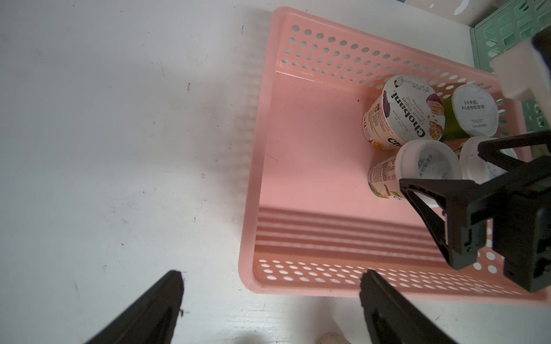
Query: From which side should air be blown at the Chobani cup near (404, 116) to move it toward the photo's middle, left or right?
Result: Right.
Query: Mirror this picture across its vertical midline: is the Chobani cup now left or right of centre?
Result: Left.
